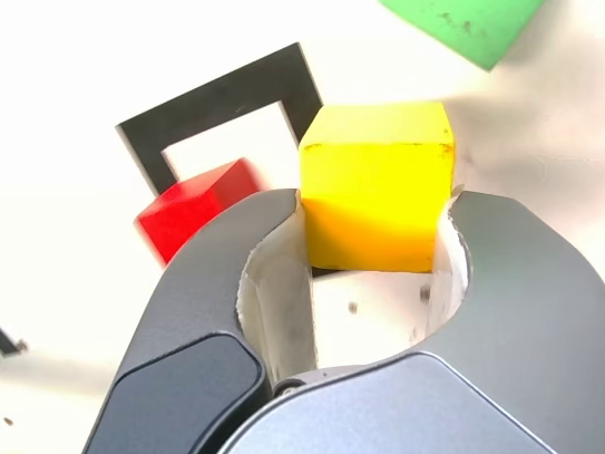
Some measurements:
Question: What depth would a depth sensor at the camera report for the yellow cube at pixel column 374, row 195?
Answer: 10.8 centimeters.

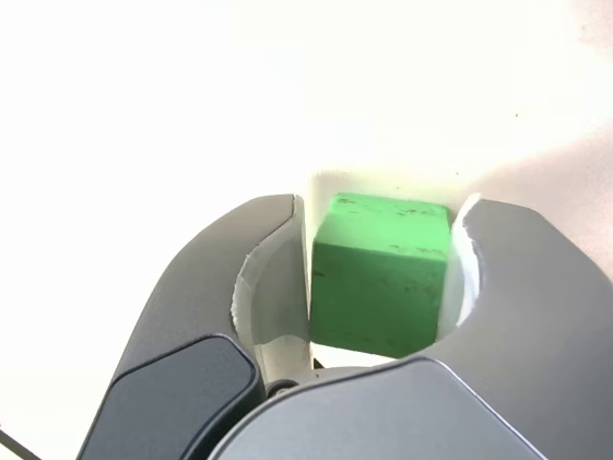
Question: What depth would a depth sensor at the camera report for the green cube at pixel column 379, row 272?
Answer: 12.0 centimeters.

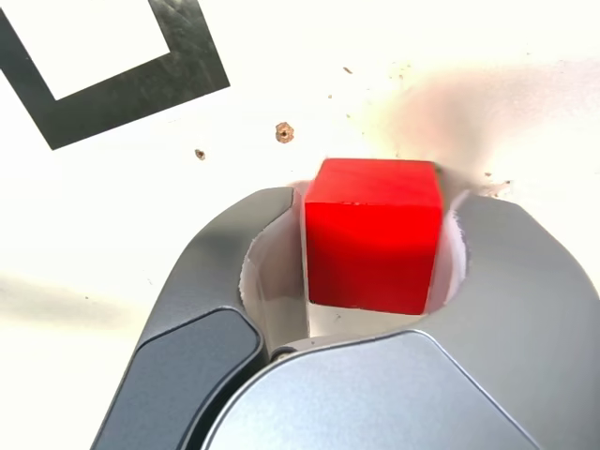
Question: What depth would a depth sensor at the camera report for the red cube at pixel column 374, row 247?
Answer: 11.0 centimeters.

